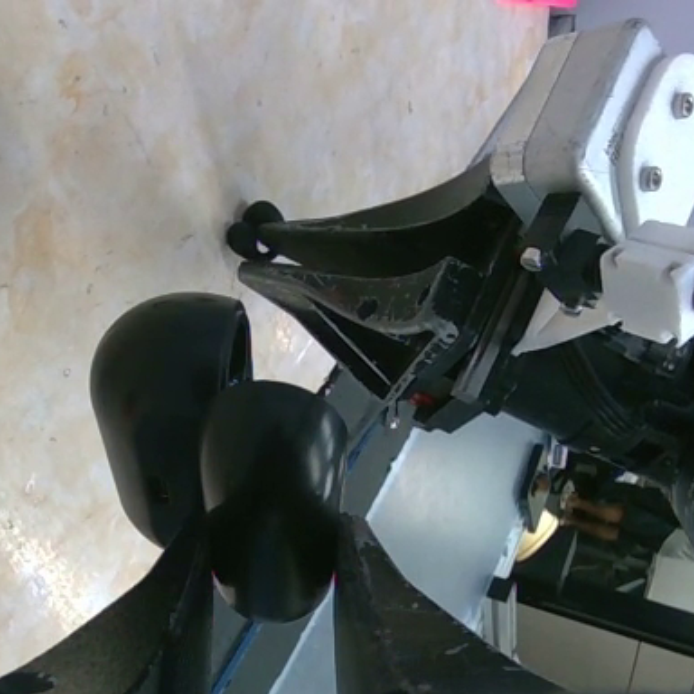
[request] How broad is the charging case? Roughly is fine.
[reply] Approximately 2 cm
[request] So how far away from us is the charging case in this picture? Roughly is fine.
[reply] Approximately 12 cm
